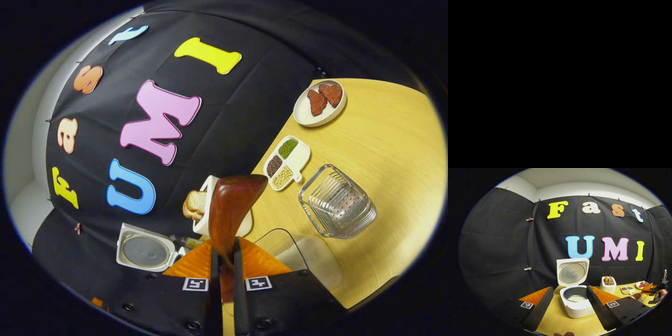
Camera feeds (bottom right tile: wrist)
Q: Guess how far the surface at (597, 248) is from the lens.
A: About 0.761 metres.
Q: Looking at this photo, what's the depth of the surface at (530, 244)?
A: Its depth is about 0.941 metres.
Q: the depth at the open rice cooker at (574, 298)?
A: Maybe 0.485 metres.
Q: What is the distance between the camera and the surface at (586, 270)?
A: 0.534 metres or so.
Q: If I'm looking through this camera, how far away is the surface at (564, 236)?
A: It's 0.872 metres away.
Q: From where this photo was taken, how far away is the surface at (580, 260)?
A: Approximately 0.476 metres.
